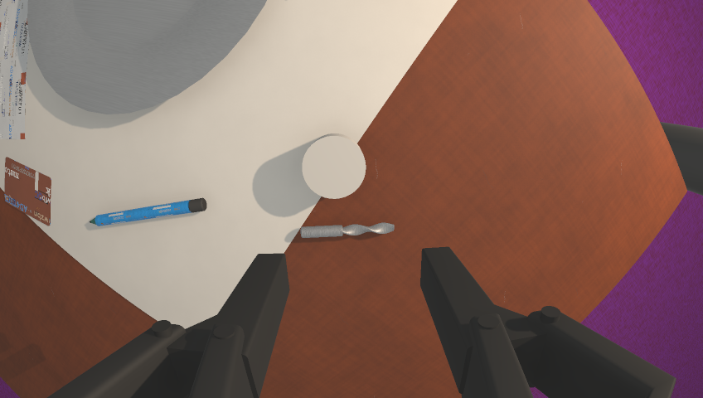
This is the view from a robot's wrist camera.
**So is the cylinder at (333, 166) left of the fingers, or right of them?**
Left, judging by the image.

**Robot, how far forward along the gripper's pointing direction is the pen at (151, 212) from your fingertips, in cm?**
14.8cm forward.

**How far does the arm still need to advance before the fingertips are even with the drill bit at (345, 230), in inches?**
6.1in.

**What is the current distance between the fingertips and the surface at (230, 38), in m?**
Something like 0.199m.

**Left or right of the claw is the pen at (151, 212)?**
The pen at (151, 212)? left.

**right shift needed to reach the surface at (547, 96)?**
Yes.

